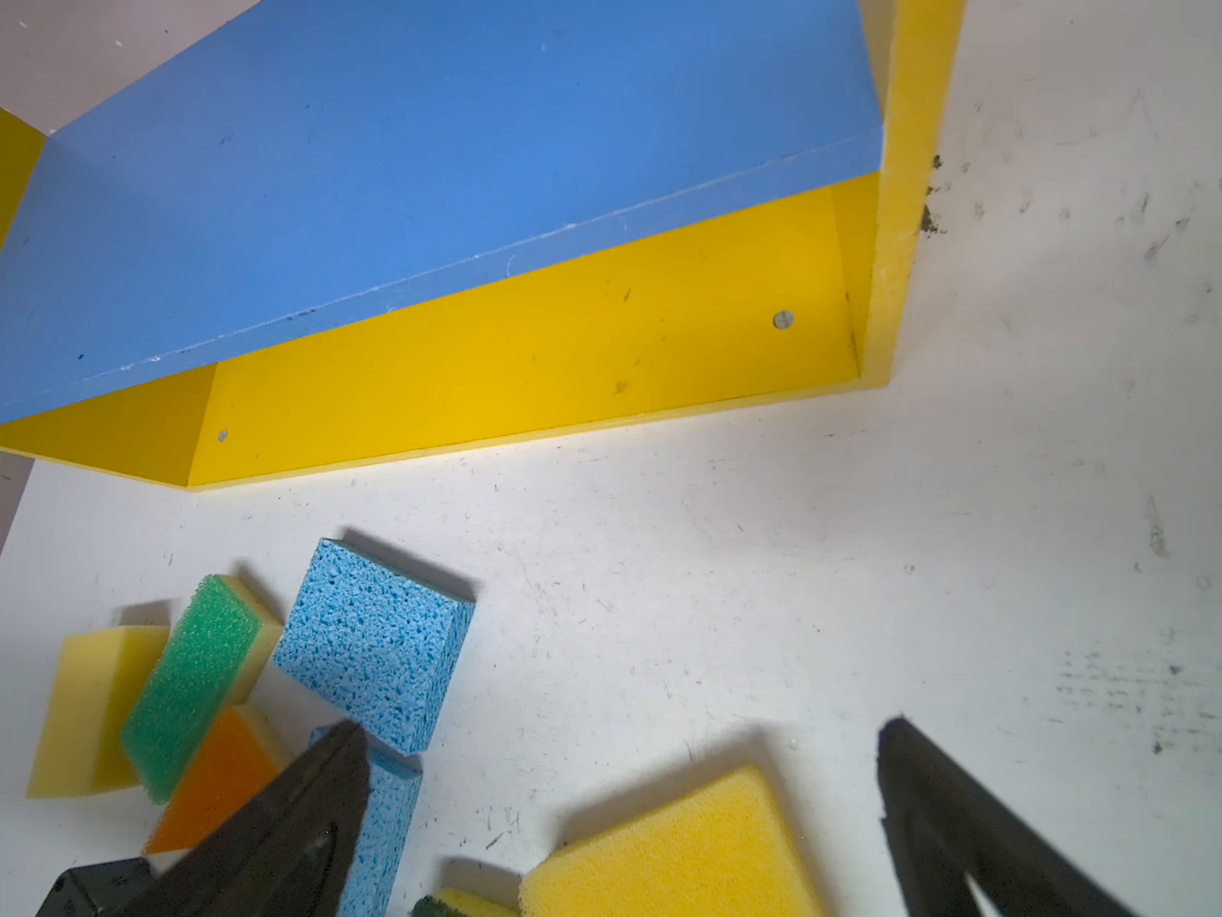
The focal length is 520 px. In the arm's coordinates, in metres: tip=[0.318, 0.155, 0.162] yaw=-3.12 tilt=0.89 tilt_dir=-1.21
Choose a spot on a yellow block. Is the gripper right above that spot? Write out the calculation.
Yellow block: pixel (685, 849)
Where the gripper would land: (748, 691)
Error right in the image ≈ -0.024 m
Error up in the image ≈ -0.051 m
Image right, in the arm's axes = (cos(yaw), sin(yaw)) = (cos(-3.12), sin(-3.12)) = (-1.000, -0.022)
Image up, in the arm's axes = (-sin(yaw), cos(yaw)) = (0.022, -1.000)
Move = error right · image right + error up · image up = -0.024 · (-1.000, -0.022) + (-0.051) · (0.022, -1.000) = (0.023, 0.052) m
Goal = tip + move = (0.318, 0.155) + (0.023, 0.052) = (0.341, 0.207) m
Distance to move = √(0.023² + 0.052²) = 0.057 m
Lined up (within 0.02 m)? 0.057 ≥ 0.02, so no
